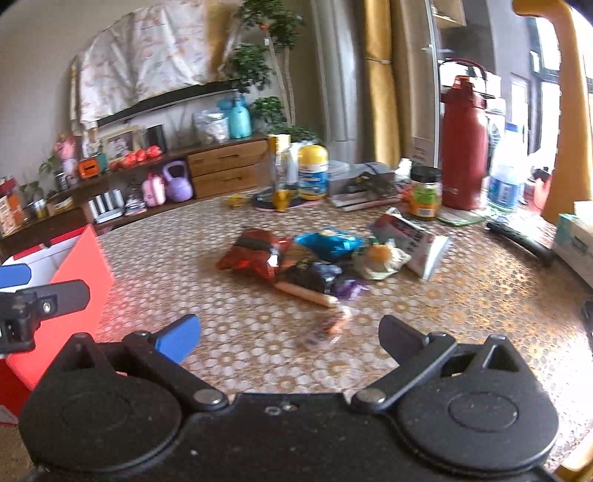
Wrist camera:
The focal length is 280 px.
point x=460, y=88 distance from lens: 364 millimeters.
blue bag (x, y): x=330, y=243
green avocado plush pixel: Not in this picture.
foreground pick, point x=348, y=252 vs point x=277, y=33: Point x=348, y=252.
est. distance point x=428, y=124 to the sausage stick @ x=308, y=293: 1444 millimeters.
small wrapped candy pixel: x=335, y=323
